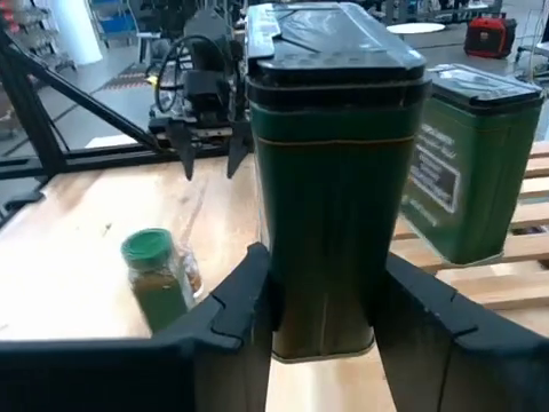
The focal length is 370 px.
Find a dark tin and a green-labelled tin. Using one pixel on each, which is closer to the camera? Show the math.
Dark tin: pixel (333, 173), depth ≈ 7.0 cm
Green-labelled tin: pixel (469, 173), depth ≈ 16.3 cm
Compare the depths: 7.0 < 16.3
Closer to the camera: dark tin
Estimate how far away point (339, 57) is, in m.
0.064
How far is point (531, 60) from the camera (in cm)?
307.5
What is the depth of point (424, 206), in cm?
20.4
